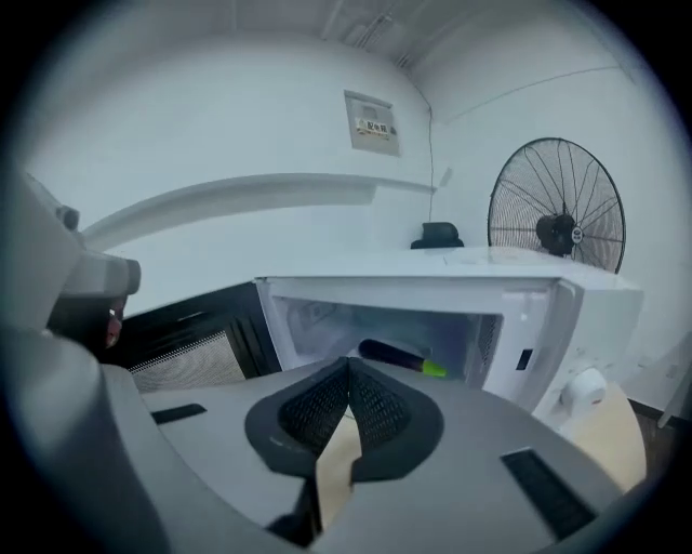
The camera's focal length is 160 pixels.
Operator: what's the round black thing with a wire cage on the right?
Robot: A fan
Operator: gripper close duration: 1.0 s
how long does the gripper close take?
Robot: 1.0 s
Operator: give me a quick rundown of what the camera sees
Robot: A gripper is in front of an open white microwave with a dark purple eggplant-like item with a green end inside. A big black fan stands to the right against white walls. There's also a small panel with a sign on the wall.
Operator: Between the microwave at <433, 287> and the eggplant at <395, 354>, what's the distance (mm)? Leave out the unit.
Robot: 157
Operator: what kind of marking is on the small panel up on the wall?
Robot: Dark printed characters on a label
